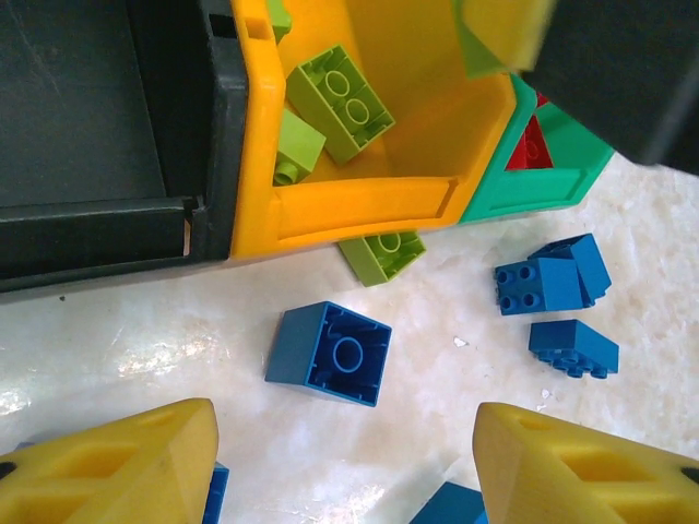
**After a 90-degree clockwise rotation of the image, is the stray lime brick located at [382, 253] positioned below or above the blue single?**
above

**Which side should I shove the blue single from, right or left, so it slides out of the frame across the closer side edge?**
left

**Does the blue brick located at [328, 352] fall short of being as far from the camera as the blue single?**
yes

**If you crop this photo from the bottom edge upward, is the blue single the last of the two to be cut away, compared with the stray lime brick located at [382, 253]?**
no

